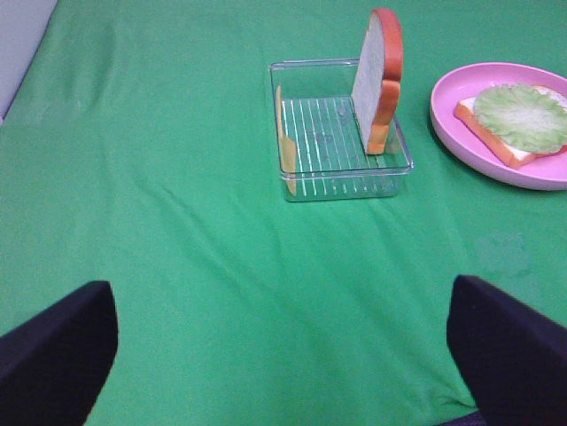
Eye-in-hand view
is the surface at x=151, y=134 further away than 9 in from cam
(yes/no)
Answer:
yes
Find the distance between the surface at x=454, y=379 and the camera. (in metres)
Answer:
It's roughly 0.348 m from the lens.
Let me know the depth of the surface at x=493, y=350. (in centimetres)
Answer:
10.0 cm, roughly.
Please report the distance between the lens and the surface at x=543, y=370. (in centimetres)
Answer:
Its depth is about 8.3 cm.
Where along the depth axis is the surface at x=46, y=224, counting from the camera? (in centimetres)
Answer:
About 43.8 cm from the camera.
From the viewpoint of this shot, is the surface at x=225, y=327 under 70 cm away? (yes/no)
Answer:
yes
